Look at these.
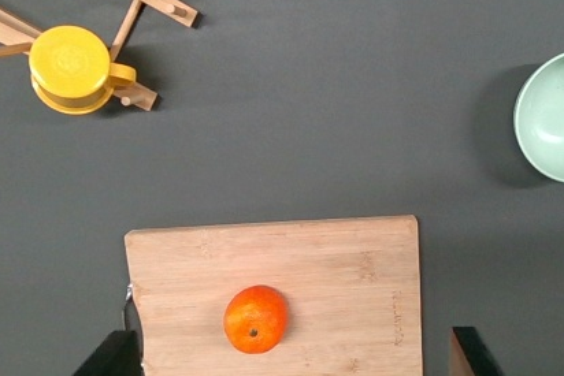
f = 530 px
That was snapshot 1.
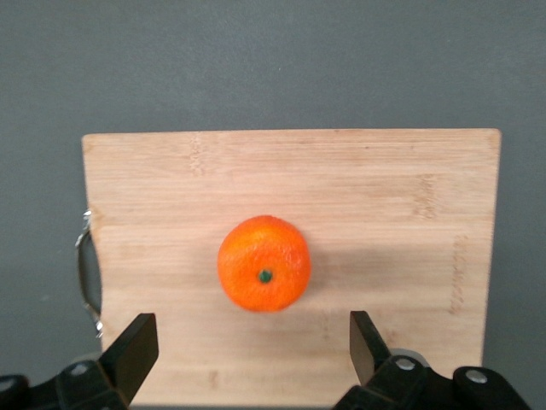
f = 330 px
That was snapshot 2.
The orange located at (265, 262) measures 7 cm across.
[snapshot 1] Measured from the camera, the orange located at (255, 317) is 55 cm away.
